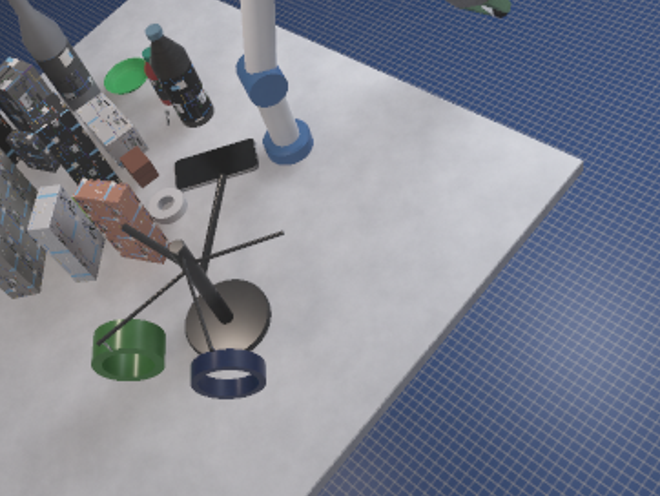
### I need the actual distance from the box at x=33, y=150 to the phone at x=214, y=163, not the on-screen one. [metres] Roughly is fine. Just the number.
0.4

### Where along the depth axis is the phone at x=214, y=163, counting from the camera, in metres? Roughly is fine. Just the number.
1.4

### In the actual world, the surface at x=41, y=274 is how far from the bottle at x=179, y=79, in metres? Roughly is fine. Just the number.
0.4

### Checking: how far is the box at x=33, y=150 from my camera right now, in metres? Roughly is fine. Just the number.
1.5

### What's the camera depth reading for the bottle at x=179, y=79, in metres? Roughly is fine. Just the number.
1.4

